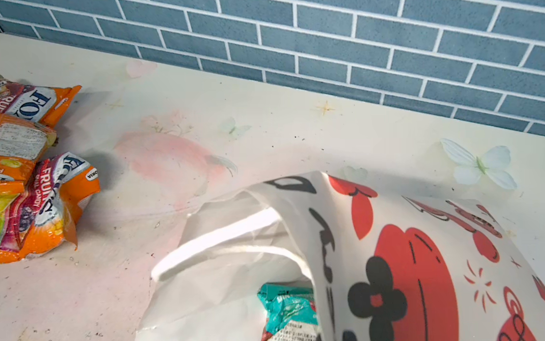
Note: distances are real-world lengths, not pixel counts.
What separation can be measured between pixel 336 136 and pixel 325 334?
0.424 meters

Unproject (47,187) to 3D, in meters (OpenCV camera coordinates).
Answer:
(-0.235, 0.017, 0.403)

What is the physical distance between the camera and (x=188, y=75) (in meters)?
0.605

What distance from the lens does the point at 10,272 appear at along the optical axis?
1.331 feet

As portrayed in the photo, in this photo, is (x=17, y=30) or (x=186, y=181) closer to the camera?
(x=186, y=181)

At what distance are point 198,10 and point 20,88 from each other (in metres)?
0.271

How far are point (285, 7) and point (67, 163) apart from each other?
0.342m

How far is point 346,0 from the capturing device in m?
0.451

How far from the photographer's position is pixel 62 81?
2.010 feet

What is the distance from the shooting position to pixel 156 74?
0.613 meters

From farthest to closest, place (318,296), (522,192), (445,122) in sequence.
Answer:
(445,122), (522,192), (318,296)

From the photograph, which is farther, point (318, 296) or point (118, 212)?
point (118, 212)

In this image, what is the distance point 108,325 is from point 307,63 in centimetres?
42.7

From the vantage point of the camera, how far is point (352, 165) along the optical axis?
1.483ft

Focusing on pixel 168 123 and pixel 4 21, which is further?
pixel 4 21

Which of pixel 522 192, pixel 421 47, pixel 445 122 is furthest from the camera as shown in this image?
pixel 445 122

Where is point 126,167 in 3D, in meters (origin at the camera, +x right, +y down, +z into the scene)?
(-0.190, -0.004, 0.484)

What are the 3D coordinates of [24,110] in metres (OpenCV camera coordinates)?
(-0.325, -0.076, 0.508)

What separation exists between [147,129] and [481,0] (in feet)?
1.641

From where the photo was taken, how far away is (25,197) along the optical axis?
0.408 metres

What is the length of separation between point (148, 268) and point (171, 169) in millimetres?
132

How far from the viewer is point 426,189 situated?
1.366 ft

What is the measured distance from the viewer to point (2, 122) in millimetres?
458
